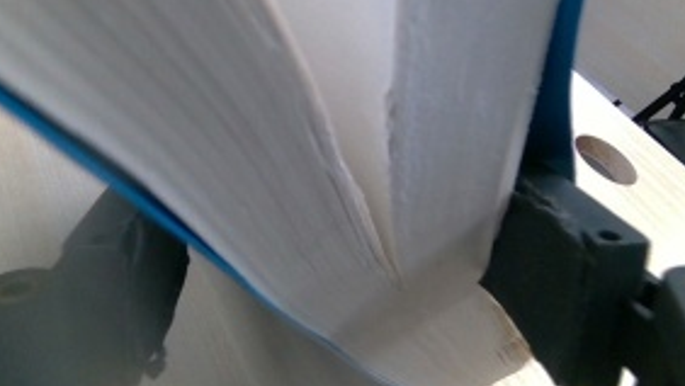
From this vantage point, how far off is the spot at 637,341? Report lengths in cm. 7.7
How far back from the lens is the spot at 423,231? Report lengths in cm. 8.9
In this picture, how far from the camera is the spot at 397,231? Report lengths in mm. 86
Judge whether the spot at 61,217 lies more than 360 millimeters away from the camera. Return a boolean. false
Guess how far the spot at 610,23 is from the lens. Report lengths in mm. 1552
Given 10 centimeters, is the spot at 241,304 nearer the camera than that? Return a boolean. false
